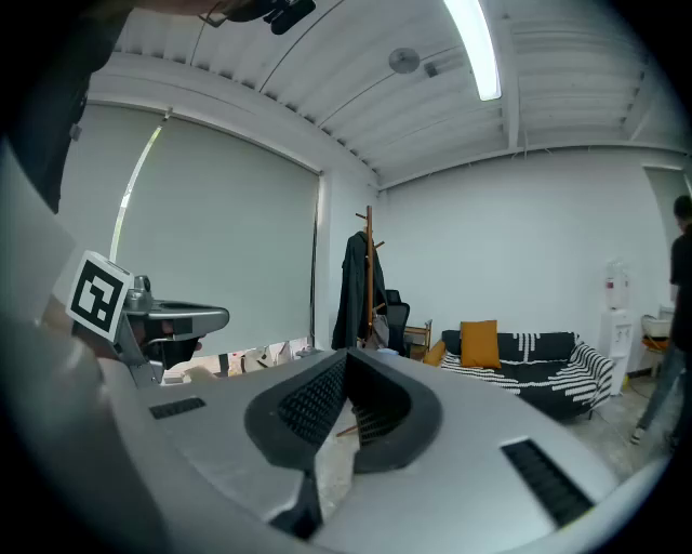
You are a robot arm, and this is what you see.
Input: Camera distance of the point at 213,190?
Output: 4 feet.
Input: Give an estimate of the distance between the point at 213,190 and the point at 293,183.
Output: 3 feet.
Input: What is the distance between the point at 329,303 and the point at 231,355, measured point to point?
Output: 3 feet.
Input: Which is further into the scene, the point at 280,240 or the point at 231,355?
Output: The point at 280,240.
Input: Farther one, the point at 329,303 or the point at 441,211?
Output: The point at 441,211.
